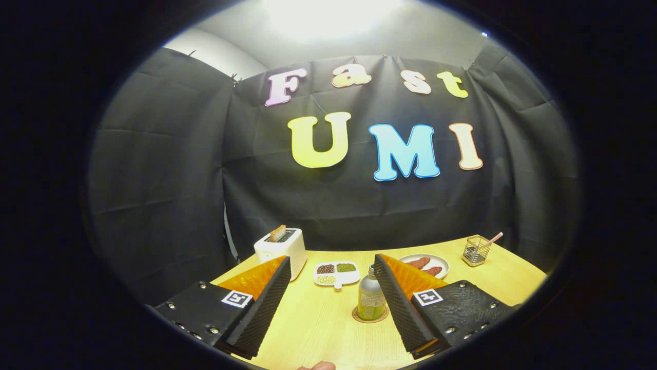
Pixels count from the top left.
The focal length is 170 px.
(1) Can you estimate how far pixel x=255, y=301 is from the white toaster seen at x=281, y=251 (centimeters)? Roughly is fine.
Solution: 39
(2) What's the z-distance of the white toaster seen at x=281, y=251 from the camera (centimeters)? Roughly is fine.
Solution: 43
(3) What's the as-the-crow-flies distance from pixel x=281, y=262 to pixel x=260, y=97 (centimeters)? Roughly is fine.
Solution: 109
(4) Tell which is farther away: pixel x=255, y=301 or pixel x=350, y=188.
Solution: pixel x=350, y=188
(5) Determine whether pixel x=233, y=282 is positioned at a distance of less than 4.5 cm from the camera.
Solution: No.
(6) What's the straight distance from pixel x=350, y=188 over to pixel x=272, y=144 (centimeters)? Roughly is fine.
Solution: 46
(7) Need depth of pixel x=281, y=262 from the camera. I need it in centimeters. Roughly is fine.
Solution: 13
